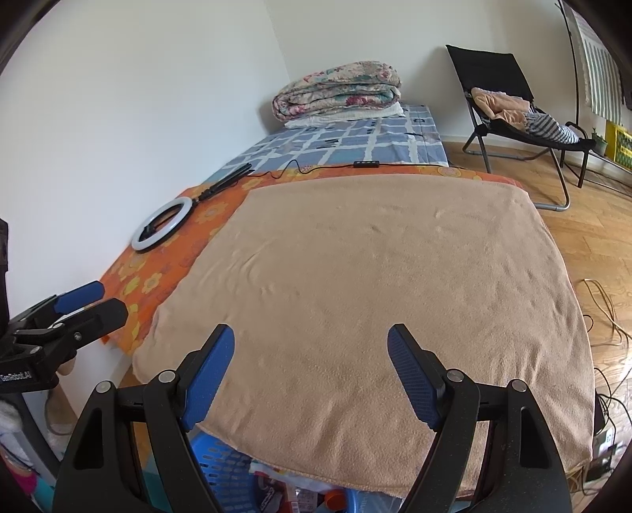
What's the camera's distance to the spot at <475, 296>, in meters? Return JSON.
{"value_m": 0.248}
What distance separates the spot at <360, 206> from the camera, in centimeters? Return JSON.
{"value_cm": 43.3}
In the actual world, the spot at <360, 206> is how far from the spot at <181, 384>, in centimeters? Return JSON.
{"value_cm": 41.6}
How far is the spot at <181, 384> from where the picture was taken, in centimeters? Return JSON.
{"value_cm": 6.7}
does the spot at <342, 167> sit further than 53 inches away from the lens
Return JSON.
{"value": false}
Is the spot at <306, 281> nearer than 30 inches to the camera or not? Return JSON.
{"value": true}
